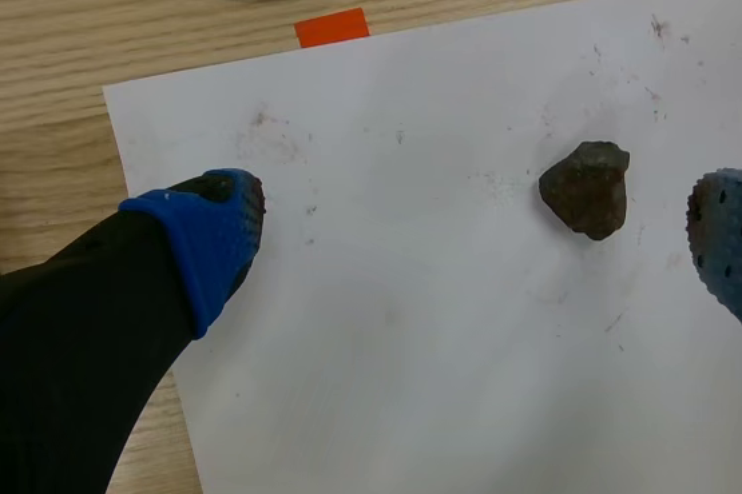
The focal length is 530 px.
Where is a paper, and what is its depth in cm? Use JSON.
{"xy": [441, 402], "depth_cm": 16.6}
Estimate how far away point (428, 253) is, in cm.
16.0
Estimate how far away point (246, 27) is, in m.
0.150
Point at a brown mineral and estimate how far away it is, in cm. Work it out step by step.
Pixel: (587, 188)
Endpoints: (580, 233), (586, 141)
Apparent size = √((586 − 580)² + (233 − 141)²) = 92 px
Real size ≈ 2.6 cm
Distance = focal length × real size / apparent size = 530 × 2.6 / 92 = 15.0 cm
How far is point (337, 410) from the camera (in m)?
0.164
